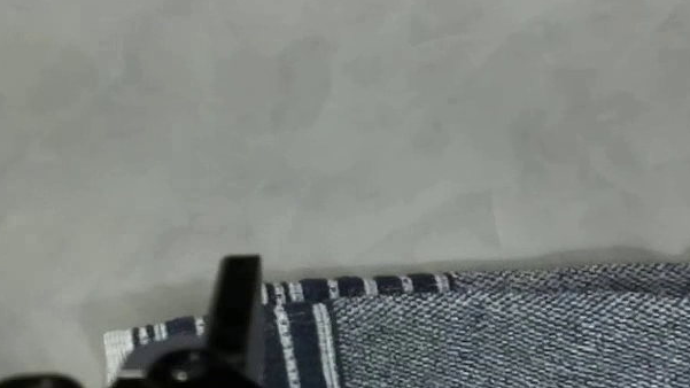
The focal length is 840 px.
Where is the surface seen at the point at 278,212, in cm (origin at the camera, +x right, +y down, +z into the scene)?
(-3.4, 1.0, 43.4)

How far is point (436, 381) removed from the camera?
1.414 ft

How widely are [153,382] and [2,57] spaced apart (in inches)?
13.08

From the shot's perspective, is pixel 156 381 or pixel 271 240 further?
pixel 271 240

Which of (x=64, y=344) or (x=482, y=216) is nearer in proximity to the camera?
(x=64, y=344)

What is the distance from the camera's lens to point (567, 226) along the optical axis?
18.24 inches

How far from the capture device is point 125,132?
1.364 ft

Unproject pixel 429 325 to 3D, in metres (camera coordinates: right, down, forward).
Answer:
(0.043, 0.066, 0.424)

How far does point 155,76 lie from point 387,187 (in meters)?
0.131

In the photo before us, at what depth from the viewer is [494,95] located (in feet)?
1.464

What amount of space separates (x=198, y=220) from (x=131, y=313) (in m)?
0.058

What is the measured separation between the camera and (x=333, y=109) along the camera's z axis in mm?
432

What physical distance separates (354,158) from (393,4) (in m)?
0.082

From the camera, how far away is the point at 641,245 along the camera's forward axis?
0.472 metres

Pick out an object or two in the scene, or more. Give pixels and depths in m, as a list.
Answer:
- towel [556, 382]: 0.439 m

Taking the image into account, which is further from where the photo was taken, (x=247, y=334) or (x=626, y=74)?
(x=626, y=74)

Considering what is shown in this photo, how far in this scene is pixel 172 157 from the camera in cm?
42.1

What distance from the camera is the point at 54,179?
413 mm
